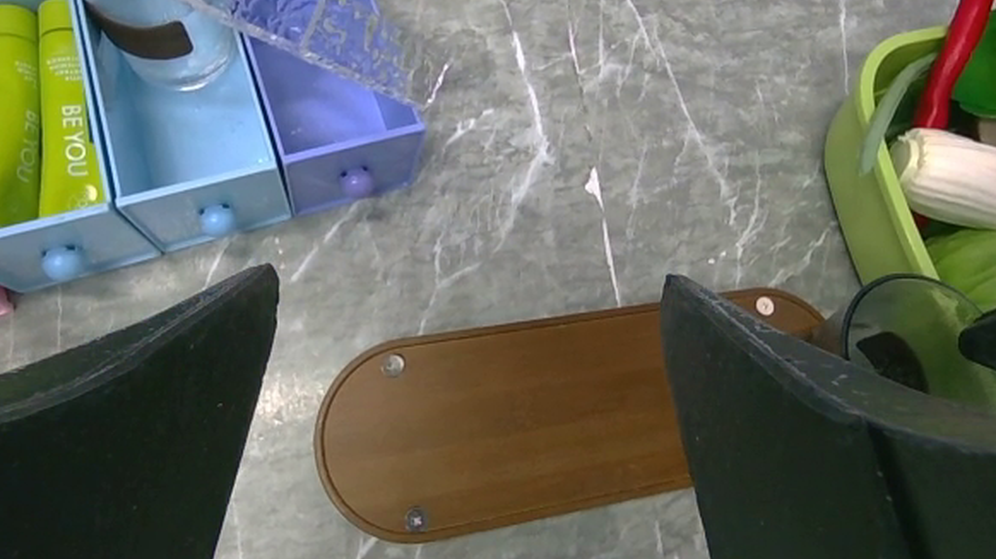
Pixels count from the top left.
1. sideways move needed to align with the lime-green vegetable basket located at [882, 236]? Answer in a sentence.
For the fingers to line up with the lime-green vegetable basket located at [882, 236], the hand should shift 239 mm right.
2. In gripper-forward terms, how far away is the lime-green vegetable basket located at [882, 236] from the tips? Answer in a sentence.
The along-axis distance from the fingertips to the lime-green vegetable basket located at [882, 236] works out to 164 mm.
